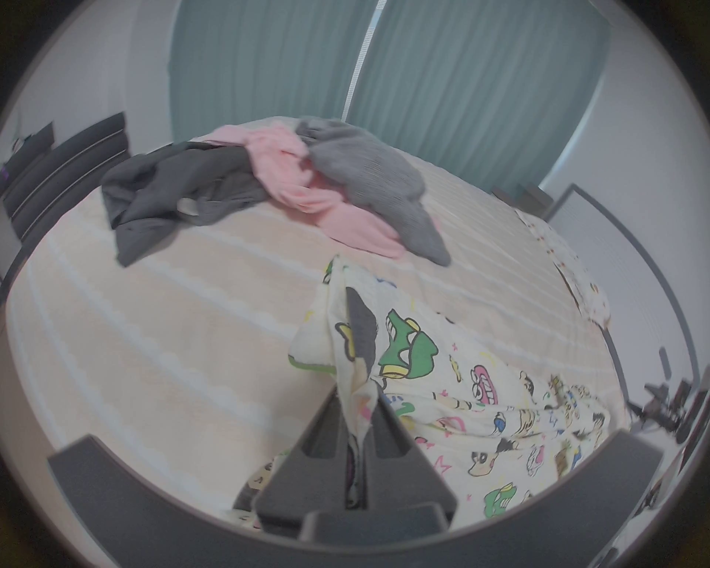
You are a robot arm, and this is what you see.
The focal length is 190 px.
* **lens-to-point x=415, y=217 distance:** 10 inches.
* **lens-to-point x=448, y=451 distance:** 5 inches.
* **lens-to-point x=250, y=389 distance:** 5 inches.
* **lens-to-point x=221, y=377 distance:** 5 inches.
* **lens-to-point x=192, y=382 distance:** 5 inches.
